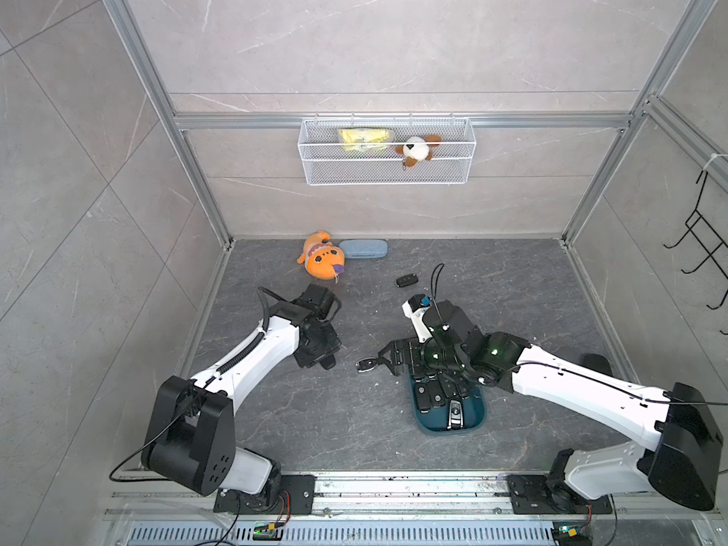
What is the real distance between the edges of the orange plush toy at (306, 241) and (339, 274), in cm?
15.2
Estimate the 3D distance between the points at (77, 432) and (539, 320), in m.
1.09
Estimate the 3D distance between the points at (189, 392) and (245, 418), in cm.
45.6
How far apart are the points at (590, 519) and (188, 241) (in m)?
1.17
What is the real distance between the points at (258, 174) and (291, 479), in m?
0.81
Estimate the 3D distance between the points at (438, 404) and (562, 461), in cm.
27.9
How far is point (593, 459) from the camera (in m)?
0.59
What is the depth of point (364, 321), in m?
1.03
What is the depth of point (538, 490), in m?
0.75
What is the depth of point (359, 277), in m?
1.13
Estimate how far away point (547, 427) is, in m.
0.84
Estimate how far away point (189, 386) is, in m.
0.45
